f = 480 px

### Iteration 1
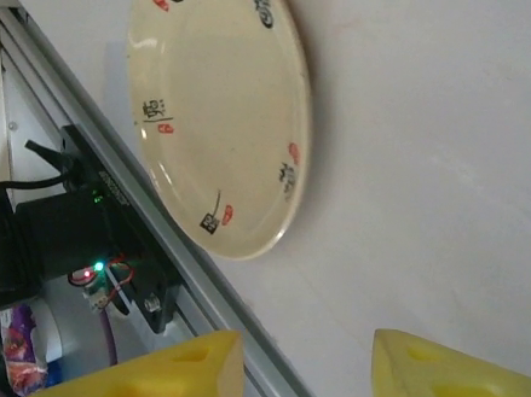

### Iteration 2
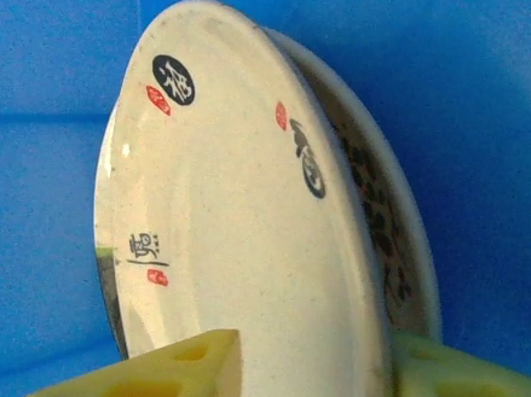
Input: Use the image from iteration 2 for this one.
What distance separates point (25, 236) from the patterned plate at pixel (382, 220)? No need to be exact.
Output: 15 cm.
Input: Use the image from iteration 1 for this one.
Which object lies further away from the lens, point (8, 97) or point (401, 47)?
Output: Point (8, 97).
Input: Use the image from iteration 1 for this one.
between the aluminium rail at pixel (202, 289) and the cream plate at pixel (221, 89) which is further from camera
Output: The aluminium rail.
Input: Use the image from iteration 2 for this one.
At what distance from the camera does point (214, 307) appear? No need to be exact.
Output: 16 cm.
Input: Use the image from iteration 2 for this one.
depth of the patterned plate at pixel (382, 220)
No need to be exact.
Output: 9 cm.
